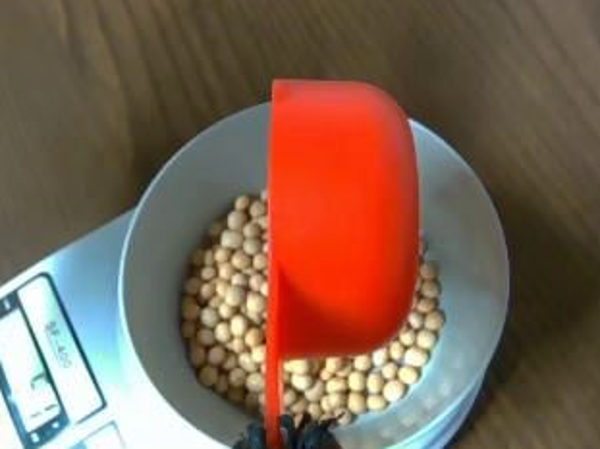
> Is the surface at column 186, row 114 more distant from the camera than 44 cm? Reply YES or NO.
NO
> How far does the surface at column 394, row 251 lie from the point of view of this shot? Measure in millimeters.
123 mm
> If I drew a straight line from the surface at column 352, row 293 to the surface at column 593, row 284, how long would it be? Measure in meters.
0.185 m
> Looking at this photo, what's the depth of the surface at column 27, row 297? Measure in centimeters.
26.5 cm
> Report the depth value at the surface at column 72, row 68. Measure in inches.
13.0 in
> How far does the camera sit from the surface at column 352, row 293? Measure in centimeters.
12.0 cm
